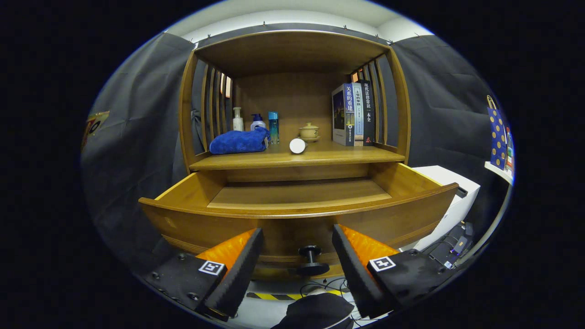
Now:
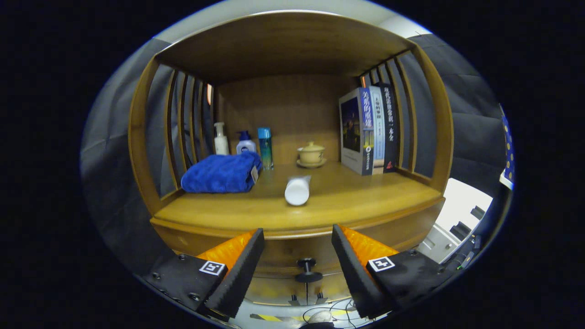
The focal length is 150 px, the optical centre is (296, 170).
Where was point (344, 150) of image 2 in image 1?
[335, 130]
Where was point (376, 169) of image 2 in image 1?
[357, 142]
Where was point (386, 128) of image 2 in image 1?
[364, 112]
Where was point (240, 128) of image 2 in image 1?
[253, 112]
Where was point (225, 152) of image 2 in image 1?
[241, 129]
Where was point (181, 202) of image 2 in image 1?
[210, 159]
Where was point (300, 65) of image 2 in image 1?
[303, 65]
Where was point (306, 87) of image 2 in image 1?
[307, 82]
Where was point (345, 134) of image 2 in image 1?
[335, 118]
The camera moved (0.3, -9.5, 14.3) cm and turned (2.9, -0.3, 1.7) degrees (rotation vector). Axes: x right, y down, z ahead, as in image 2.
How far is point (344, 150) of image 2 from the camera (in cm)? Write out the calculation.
In image 1: (335, 130)
Lens distortion: too large to triangulate
Estimated depth ≈ 48.5 cm
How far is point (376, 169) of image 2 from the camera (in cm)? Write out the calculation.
In image 1: (357, 142)
Lens distortion: too large to triangulate
Estimated depth ≈ 36.4 cm
